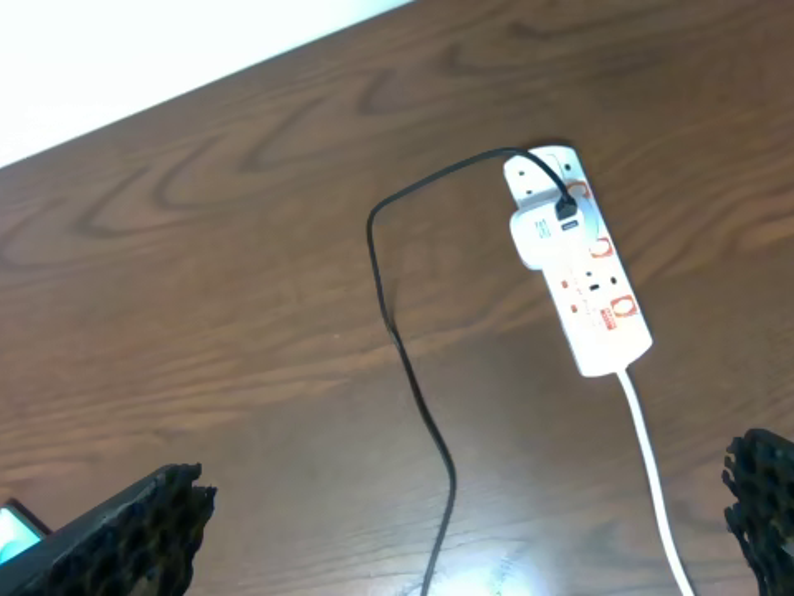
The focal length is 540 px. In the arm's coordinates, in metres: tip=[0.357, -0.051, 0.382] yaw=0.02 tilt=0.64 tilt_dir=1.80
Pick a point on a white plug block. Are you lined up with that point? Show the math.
White plug block: at (573, 254)
Where the gripper would land if it went straight down: (514, 418)
Error right in the picture: about 0.054 m
Error up in the picture: about 0.138 m
Picture right, in the arm's axes = (cos(yaw), sin(yaw)) = (cos(0.02), sin(0.02)) = (1.000, 0.020)
Picture up, in the arm's axes = (-sin(yaw), cos(yaw)) = (-0.020, 1.000)
Move = error right * picture right + error up * picture up = 0.054 * (1.000, 0.020) + 0.138 * (-0.020, 1.000) = (0.051, 0.139) m
Target = tip + move = (0.357, -0.051) + (0.051, 0.139) = (0.408, 0.088) m
Length of the move = sqrt(0.051^2 + 0.139^2) = 0.148 m
Lined up (within 0.02 m)? 0.148 >= 0.02, so no
